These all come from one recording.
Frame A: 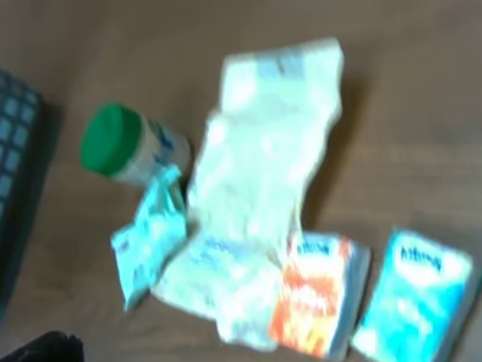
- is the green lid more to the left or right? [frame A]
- Left
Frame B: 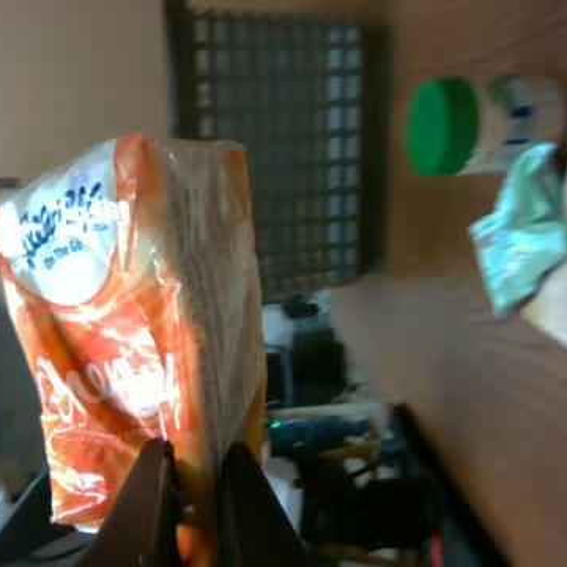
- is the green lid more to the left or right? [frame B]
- Right
